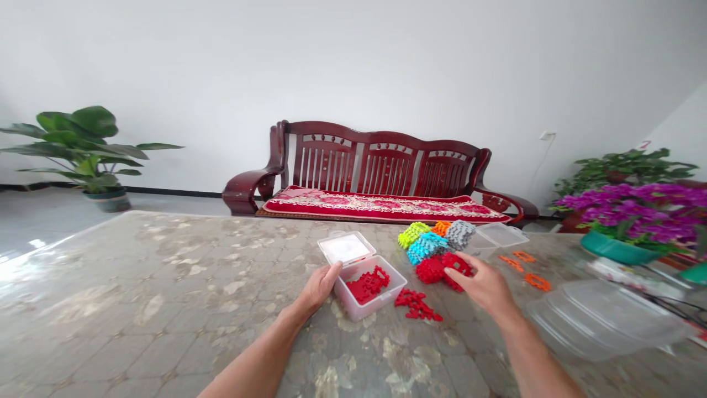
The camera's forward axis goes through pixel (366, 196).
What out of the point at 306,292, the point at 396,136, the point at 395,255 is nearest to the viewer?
the point at 306,292

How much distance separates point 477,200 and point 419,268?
135.6 centimetres

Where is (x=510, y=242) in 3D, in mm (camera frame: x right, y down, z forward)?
(455, 193, 550)

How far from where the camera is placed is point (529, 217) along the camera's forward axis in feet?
3.769

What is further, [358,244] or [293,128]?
[293,128]

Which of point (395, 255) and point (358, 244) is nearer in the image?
point (358, 244)

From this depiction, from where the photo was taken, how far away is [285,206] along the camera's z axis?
3.131 feet

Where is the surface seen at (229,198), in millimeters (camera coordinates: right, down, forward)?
(-650, 12, 822)

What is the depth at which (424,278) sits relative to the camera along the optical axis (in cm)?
43.9

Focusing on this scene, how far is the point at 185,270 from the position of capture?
400mm

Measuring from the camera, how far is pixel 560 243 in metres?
0.800

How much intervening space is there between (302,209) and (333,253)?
62.7 centimetres

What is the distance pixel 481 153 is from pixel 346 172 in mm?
1144

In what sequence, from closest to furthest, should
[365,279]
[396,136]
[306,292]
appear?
[306,292], [365,279], [396,136]

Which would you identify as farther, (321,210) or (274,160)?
(274,160)

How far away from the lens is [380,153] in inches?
54.49

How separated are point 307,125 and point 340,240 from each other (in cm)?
117.5

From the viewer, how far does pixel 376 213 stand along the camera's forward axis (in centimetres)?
101.5

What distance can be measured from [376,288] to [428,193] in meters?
1.307

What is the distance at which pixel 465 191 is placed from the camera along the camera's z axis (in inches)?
63.04

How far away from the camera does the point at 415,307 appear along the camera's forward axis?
1.218ft

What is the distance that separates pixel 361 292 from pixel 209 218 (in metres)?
0.597

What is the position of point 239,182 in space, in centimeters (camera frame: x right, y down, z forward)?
(-61.6, -9.0, 83.7)
